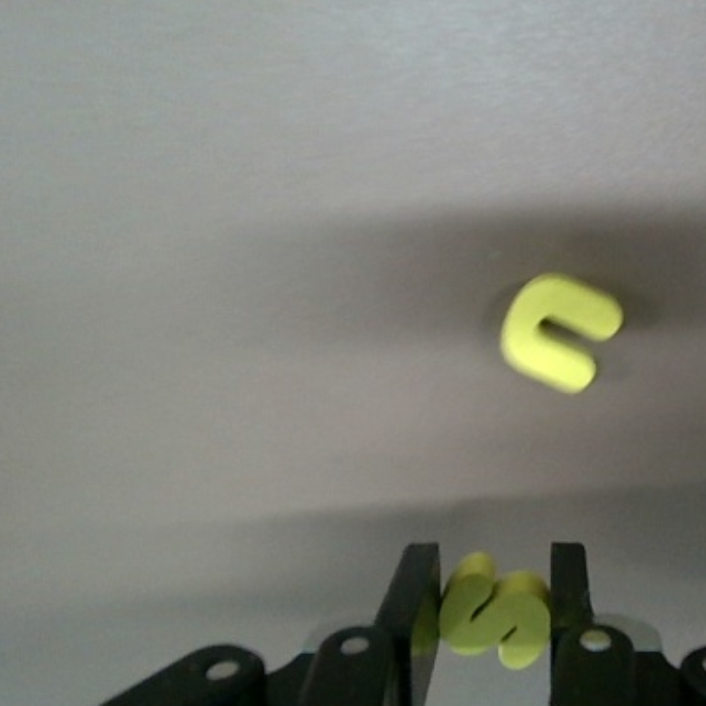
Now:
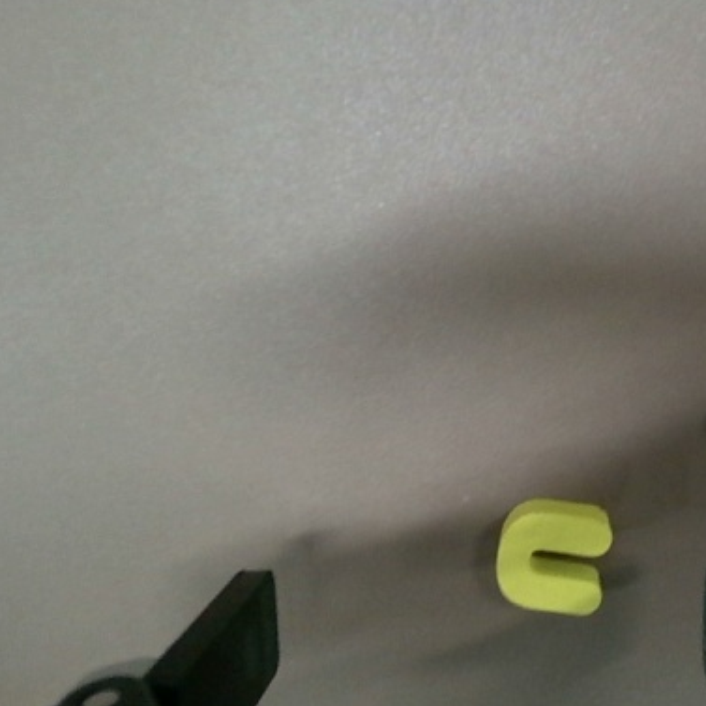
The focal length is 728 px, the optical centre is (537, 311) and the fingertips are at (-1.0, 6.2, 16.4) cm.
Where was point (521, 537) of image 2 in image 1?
[534, 303]
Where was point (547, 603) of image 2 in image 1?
[542, 369]
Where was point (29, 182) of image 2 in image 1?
out of view
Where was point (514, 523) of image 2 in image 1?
[531, 288]
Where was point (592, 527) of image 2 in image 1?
[604, 312]
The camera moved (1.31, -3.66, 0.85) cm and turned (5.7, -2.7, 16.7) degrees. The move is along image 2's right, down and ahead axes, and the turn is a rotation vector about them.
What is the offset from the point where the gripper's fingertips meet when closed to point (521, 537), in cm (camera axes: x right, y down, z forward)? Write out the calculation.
Match in image 1: (534, 303)
Lens distortion: small
Corrected for the turn = (534, 303) rotated by (-5.7, 2.7, -16.7) degrees = (576, 371)
Shift in y = 371 − 537 = -166 px
Pixels from centre = 371 − 311 = 60 px
Depth = (focal length × move down − pixels from centre × move ahead) ÷ shift = (728 × (-3.66) − 60 × 0.85) ÷ (-166) = (-2664.48 − 51) ÷ (-166) = -2715.48 ÷ (-166) = 16.4 cm
Right of the camera = (x − centre x) × depth ÷ focal length = (521 − 537) × 16.4 ÷ 728 = -0.4 cm
Down from the camera = (y − centre y) × depth ÷ focal length = (537 − 311) × 16.4 ÷ 728 = 5.1 cm
From the fingertips = (right, down, depth) − fingertips = (-0.4, 5.1, 16.4) − (-1.0, 6.2, 16.4) = (0.6, -1.1, 0.0) cm
Is that point where the fingertips would close? maybe
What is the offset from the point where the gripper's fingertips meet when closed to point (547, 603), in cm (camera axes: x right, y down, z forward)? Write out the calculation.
Match in image 1: (542, 369)
Lens distortion: small
Corrected for the turn = (542, 369) rotated by (-5.7, 2.7, -16.7) degrees = (603, 433)
Shift in y = 433 − 603 = -170 px
Pixels from centre = 433 − 311 = 122 px
Depth = (focal length × move down − pixels from centre × move ahead) ÷ shift = (728 × (-3.66) − 122 × 0.85) ÷ (-170) = (-2664.48 − 103.7) ÷ (-170) = -2768.18 ÷ (-170) = 16.3 cm
Right of the camera = (x − centre x) × depth ÷ focal length = (547 − 537) × 16.3 ÷ 728 = 0.2 cm
Down from the camera = (y − centre y) × depth ÷ focal length = (603 − 311) × 16.3 ÷ 728 = 6.5 cm
From the fingertips = (right, down, depth) − fingertips = (0.2, 6.5, 16.3) − (-1.0, 6.2, 16.4) = (1.2, 0.3, -0.1) cm
Is that point where the fingertips would close? yes
